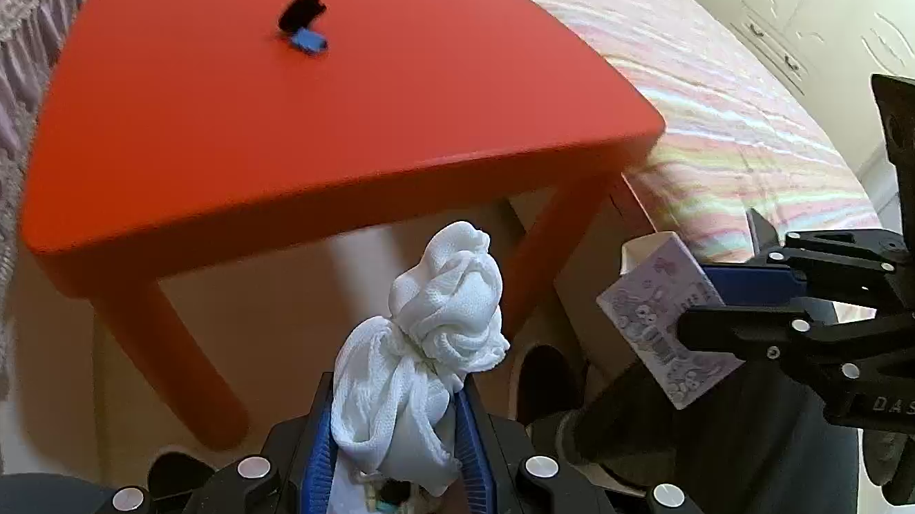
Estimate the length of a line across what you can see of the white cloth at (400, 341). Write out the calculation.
True size ~ 3.5 cm
Endpoints: (358, 324), (478, 372)
Size in pixels = sqrt((478 - 358)**2 + (372 - 324)**2) = 129 px
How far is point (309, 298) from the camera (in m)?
0.702
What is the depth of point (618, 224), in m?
0.502
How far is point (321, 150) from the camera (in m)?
0.222
